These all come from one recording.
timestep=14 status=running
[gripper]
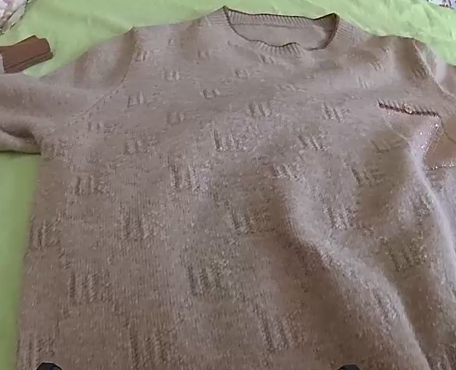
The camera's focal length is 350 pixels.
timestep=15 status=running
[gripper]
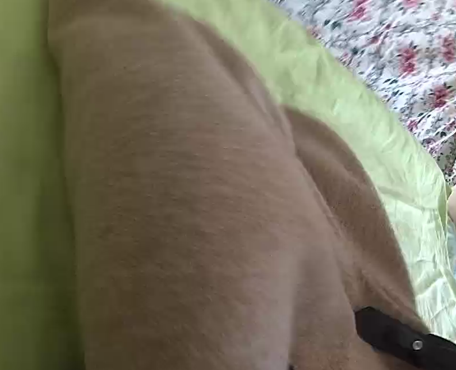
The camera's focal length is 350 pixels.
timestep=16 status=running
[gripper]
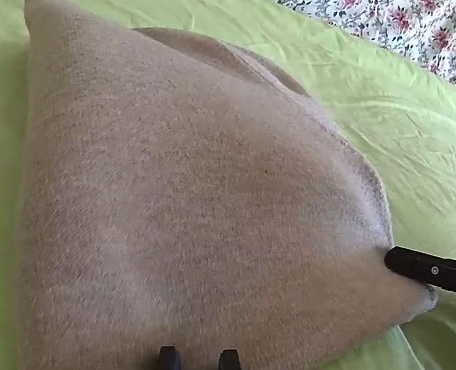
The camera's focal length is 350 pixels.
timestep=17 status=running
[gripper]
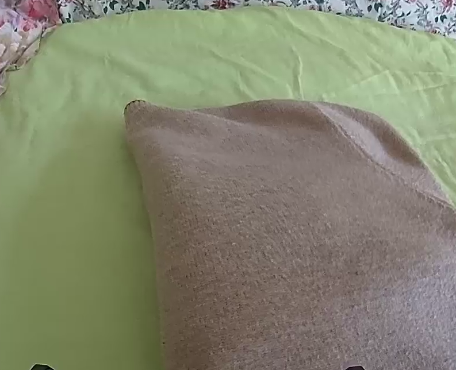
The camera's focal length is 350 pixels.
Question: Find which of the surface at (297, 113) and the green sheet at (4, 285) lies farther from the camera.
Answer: the surface at (297, 113)

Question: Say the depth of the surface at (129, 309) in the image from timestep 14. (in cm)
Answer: about 16.5 centimeters

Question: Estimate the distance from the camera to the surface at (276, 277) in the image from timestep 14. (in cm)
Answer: about 18.4 centimeters

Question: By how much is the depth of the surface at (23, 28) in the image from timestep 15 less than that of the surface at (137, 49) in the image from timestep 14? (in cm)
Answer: 21.1 centimeters

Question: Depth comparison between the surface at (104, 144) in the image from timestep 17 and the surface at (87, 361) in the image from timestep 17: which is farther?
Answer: the surface at (104, 144) in the image from timestep 17

